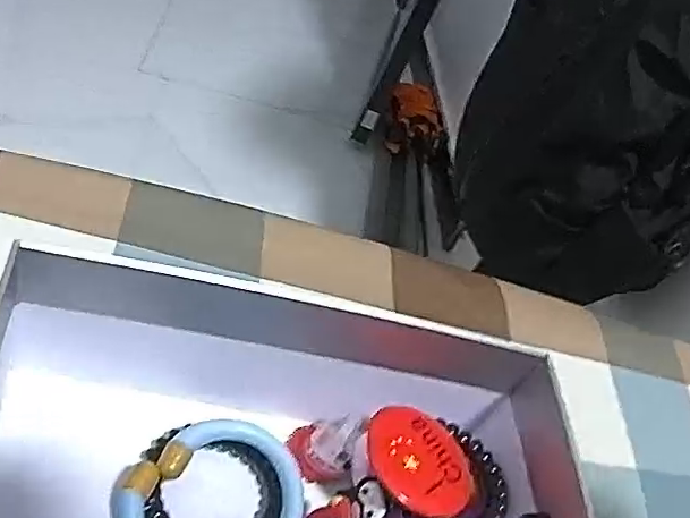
Question: Given the red badge located at <417, 460> and the black bag located at <637, 77>, return the one farther from the camera.
Answer: black bag

Question: How wide does the red badge located at <417, 460> measure? (in inches) Just the number.
Answer: 1.7

